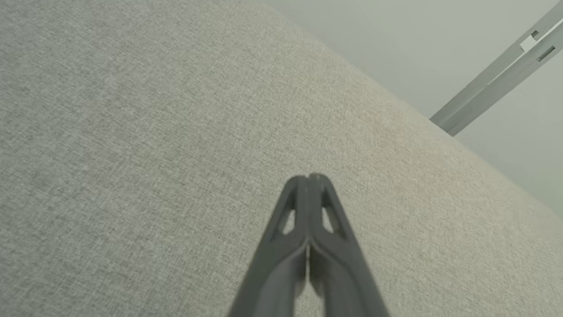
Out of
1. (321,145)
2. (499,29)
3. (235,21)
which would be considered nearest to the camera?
(321,145)

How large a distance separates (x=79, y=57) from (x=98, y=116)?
0.149ft

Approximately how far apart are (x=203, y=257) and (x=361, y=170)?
0.149 meters

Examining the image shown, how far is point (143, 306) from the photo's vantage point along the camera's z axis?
0.154 meters

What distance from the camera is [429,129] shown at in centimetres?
43.3

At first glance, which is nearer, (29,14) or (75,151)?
(75,151)

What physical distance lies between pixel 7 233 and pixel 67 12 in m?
0.154

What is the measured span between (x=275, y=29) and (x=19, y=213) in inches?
11.17

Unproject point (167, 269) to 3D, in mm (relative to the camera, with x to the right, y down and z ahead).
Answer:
(-51, 50, 166)

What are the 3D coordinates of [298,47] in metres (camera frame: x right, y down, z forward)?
(0.017, -0.111, 0.370)

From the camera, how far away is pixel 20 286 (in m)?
0.138

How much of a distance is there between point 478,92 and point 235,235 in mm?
715

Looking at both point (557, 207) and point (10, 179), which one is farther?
point (557, 207)

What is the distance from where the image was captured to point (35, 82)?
191mm

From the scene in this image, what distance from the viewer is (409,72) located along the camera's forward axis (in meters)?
0.741

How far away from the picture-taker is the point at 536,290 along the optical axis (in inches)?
12.13

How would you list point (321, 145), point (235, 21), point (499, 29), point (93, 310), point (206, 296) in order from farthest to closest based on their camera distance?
point (499, 29), point (235, 21), point (321, 145), point (206, 296), point (93, 310)

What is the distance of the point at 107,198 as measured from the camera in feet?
0.565

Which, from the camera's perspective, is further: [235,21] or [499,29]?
[499,29]

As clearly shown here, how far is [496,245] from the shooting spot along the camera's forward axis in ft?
1.045

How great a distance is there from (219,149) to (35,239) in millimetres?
104

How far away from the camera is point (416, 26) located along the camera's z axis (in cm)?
68.4

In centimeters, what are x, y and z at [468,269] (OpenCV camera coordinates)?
(14.4, 8.5, 27.4)
